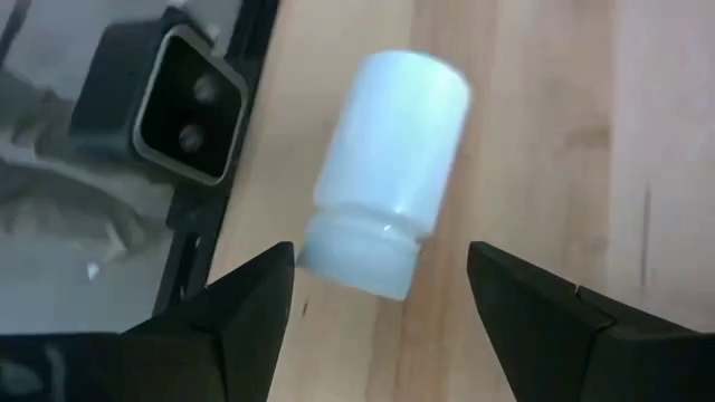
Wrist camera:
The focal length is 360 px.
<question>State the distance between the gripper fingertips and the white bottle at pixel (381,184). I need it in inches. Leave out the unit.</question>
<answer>1.1</answer>
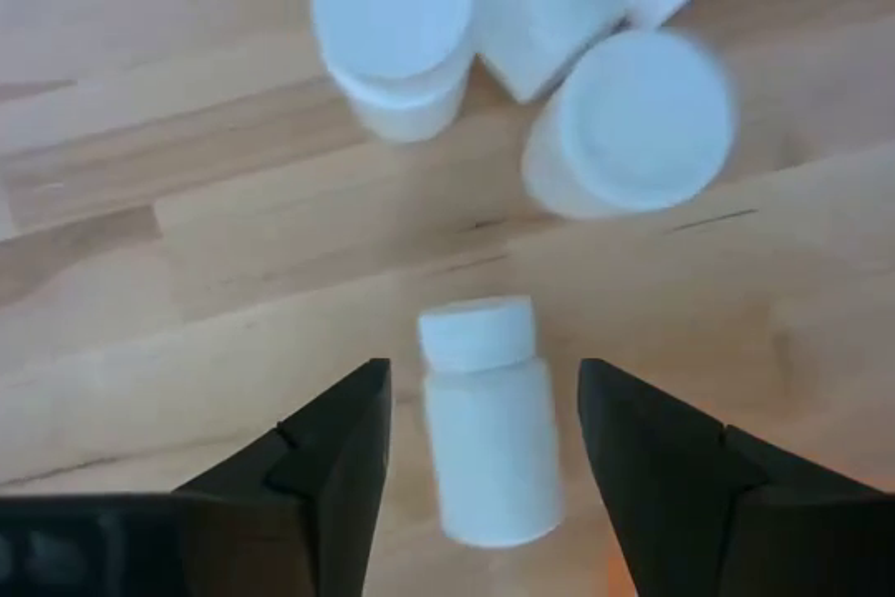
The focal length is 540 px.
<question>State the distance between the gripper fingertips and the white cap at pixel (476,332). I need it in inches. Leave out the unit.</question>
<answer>1.8</answer>
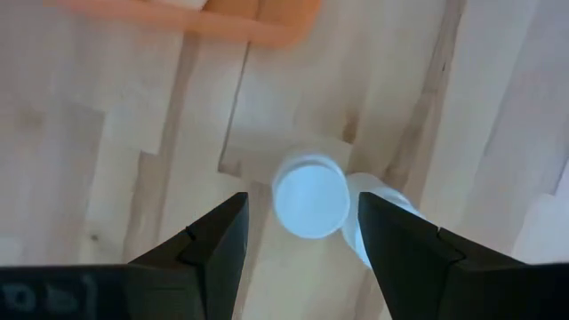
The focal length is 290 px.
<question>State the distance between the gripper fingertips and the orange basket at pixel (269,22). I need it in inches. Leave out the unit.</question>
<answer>5.6</answer>
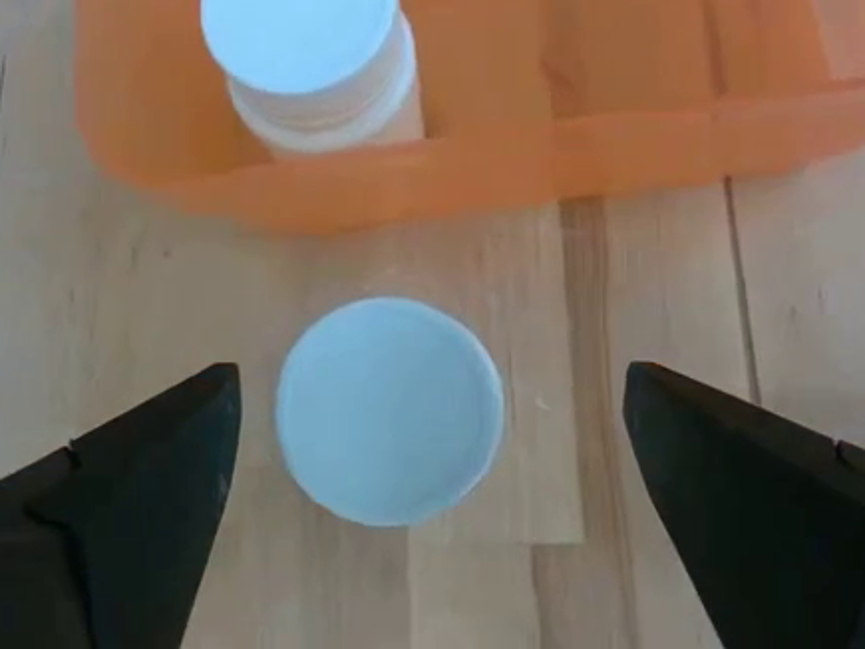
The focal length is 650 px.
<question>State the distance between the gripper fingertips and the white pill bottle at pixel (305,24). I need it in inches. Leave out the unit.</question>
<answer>2.7</answer>
